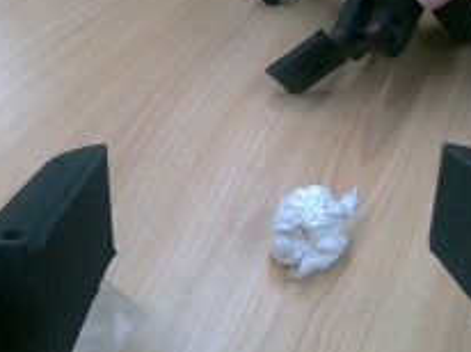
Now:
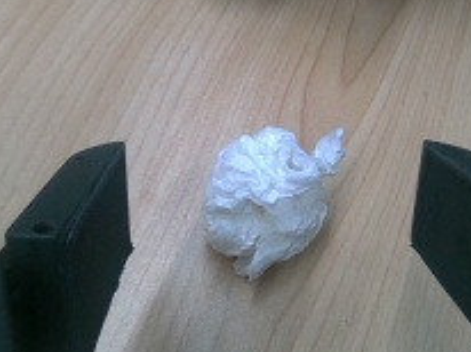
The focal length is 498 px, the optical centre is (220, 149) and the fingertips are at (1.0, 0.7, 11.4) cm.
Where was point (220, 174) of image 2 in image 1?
[283, 210]
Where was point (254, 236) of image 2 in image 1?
[302, 250]
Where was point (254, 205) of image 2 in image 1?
[303, 229]
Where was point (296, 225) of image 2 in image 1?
[327, 244]
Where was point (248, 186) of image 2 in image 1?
[300, 216]
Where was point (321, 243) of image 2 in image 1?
[344, 262]
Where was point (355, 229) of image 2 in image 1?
[367, 256]
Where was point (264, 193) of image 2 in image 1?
[309, 220]
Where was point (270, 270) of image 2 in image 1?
[311, 275]
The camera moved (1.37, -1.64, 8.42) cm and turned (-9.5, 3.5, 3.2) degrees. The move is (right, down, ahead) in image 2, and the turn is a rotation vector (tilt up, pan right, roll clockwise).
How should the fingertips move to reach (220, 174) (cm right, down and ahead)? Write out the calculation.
Match in image 1: (283, 210)
Lens distortion: small
With the camera's turn undone = (283, 210) rotated by (9.5, -3.5, -3.2) degrees = (253, 124)
Disparity in y = 124 - 174 = -50 px
Pixels from centre = 124 - 149 = -25 px
Depth = (focal length × move down - pixels from centre × move ahead) / disparity = (498 × (-1.64) - (-25) × 8.42) / (-50) = (-816.72 - (-210.5)) / (-50) = -606.22 / (-50) = 12.1 cm
Right of the camera = (x - centre x) × depth / focal length = (220 - 220) × 12.1 / 498 = 0.0 cm
Down from the camera = (y - centre y) × depth / focal length = (174 - 149) × 12.1 / 498 = 0.6 cm
Offset = (right, down, depth) - fingertips = (0.0, 0.6, 12.1) - (1.0, 0.7, 11.4) = (-1.0, -0.1, 0.7) cm
Between the fingers? maybe
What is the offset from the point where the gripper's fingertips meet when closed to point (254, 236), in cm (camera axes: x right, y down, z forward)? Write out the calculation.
Match in image 1: (302, 250)
Lens distortion: small
With the camera's turn undone = (302, 250) rotated by (9.5, -3.5, -3.2) degrees = (273, 162)
Disparity in y = 162 - 236 = -74 px
Pixels from centre = 162 - 149 = 13 px
Depth = (focal length × move down - pixels from centre × move ahead) / disparity = (498 × (-1.64) - 13 × 8.42) / (-74) = (-816.72 - 109.46) / (-74) = -926.18 / (-74) = 12.5 cm
Right of the camera = (x - centre x) × depth / focal length = (254 - 220) × 12.5 / 498 = 0.9 cm
Down from the camera = (y - centre y) × depth / focal length = (236 - 149) × 12.5 / 498 = 2.2 cm
Offset = (right, down, depth) - fingertips = (0.9, 2.2, 12.5) - (1.0, 0.7, 11.4) = (-0.1, 1.5, 1.1) cm
Between the fingers? maybe
